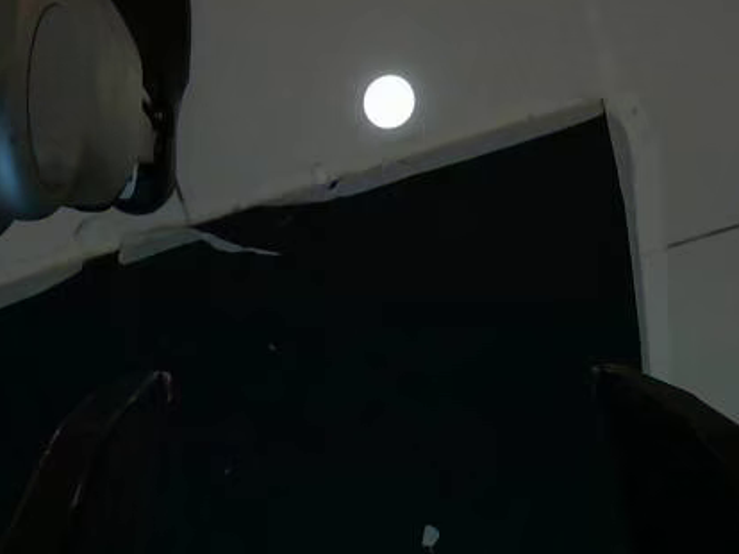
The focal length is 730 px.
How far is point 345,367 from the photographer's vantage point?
1.954 feet

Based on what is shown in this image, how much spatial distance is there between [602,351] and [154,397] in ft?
1.90

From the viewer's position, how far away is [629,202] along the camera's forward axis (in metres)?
0.61

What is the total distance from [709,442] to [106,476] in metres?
0.07

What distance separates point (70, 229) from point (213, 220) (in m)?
0.11

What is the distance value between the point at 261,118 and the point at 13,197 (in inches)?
14.67

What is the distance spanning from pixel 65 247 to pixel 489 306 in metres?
0.35

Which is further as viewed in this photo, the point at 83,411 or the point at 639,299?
the point at 639,299

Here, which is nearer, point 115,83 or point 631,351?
point 115,83

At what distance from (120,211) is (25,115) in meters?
0.38

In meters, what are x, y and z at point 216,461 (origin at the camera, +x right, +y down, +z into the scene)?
(-0.127, 0.153, 0.592)

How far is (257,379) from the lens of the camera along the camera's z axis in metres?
0.59

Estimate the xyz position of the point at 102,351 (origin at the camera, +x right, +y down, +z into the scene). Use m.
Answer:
(-0.216, 0.060, 0.572)

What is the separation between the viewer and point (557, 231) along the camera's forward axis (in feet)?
1.99

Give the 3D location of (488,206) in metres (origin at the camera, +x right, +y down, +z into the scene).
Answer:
(0.095, -0.057, 0.595)

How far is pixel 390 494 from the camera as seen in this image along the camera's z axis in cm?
61.7

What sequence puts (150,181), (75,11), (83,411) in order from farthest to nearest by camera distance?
(150,181) → (75,11) → (83,411)

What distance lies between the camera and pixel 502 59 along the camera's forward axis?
578mm

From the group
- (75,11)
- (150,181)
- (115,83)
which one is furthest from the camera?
(150,181)

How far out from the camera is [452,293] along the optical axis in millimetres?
600

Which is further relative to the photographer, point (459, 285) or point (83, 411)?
point (459, 285)

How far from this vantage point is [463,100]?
0.58 m

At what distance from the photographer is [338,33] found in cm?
56.0
